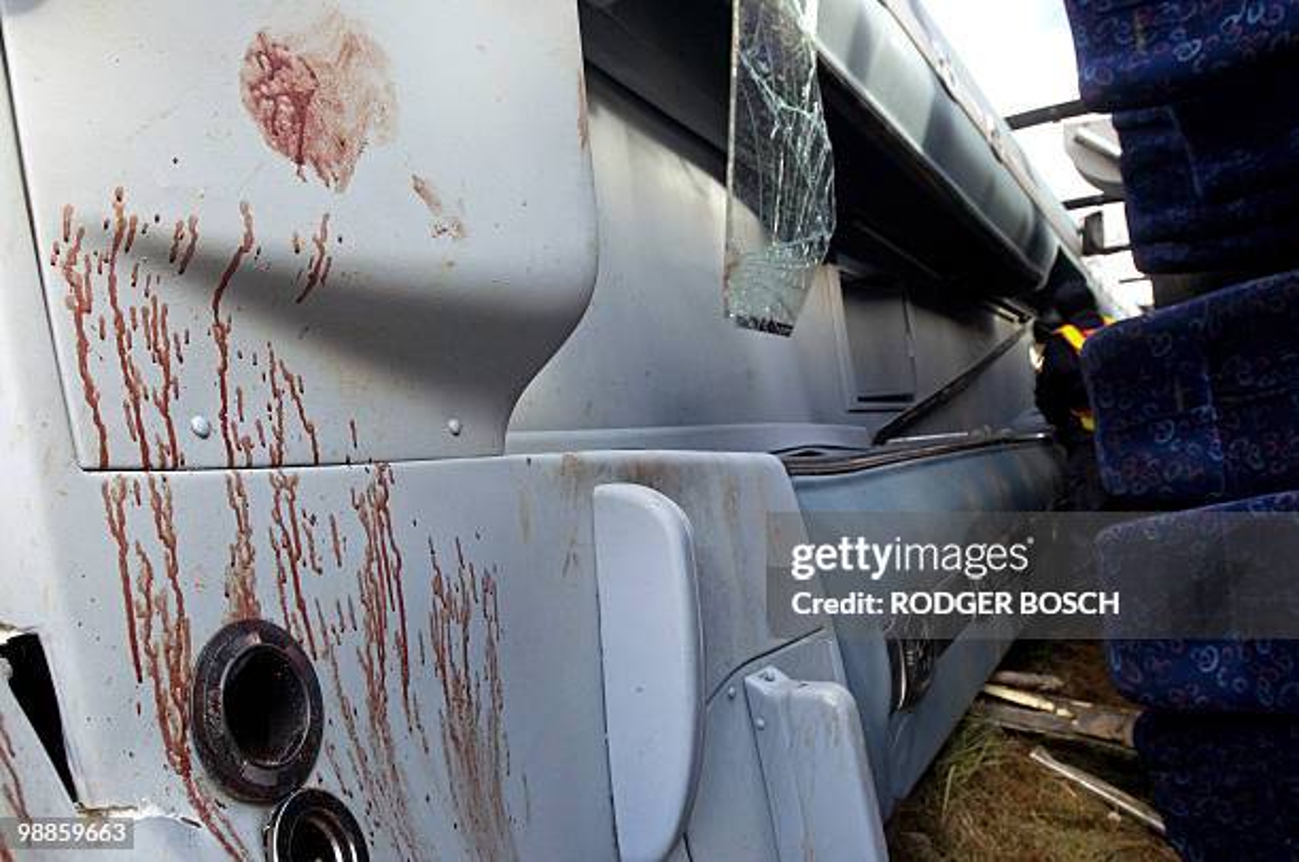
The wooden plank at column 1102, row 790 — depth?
9.0 feet or so.
